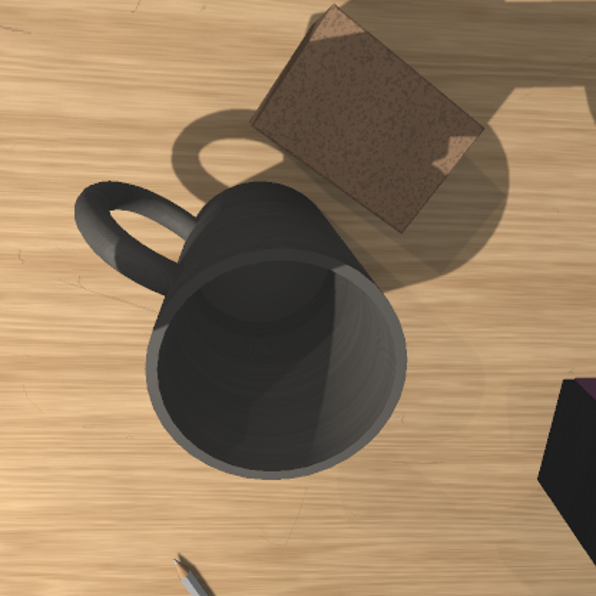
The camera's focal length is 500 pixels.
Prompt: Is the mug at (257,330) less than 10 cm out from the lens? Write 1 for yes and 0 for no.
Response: 0

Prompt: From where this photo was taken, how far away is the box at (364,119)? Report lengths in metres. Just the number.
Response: 0.163

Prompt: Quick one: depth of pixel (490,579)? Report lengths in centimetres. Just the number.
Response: 32.1

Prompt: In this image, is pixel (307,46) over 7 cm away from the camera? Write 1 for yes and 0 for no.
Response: 1

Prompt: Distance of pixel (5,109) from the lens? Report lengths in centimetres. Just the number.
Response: 19.2

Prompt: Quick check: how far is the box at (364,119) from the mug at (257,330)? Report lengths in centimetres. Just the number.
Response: 10.5

